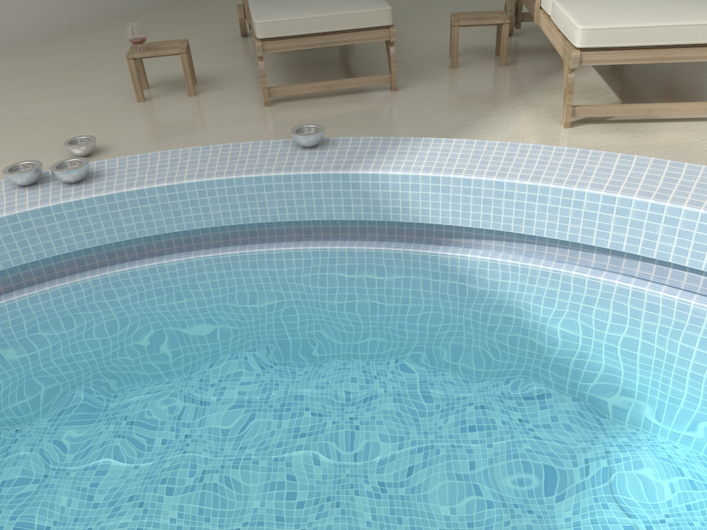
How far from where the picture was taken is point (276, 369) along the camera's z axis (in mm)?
1886

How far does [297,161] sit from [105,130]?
1261mm

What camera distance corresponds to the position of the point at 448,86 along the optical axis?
10.9 feet

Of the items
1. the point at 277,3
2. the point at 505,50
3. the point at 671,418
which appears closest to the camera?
the point at 671,418

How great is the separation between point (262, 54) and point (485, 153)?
1371 millimetres

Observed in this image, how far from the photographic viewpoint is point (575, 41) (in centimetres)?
254

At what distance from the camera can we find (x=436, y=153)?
2362 mm

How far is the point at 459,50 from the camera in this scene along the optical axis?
3.93 m

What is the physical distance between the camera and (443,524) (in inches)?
55.4

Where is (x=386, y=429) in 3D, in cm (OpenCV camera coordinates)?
(9, 45, 166)

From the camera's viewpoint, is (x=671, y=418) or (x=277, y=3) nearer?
(x=671, y=418)

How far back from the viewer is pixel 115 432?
5.61 feet

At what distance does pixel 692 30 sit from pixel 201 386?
232cm

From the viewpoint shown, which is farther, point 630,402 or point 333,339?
point 333,339

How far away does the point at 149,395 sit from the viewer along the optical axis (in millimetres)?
1826

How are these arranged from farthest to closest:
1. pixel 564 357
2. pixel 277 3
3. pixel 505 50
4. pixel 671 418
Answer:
pixel 505 50, pixel 277 3, pixel 564 357, pixel 671 418

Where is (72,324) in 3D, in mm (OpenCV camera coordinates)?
(-983, 209, 2145)

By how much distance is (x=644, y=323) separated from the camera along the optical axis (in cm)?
196

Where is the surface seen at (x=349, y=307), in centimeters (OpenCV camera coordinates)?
(-2, 15, 213)

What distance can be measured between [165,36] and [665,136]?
12.6 feet

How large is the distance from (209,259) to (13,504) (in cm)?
115

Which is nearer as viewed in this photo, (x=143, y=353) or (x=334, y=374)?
(x=334, y=374)

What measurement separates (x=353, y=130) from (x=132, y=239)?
1100mm
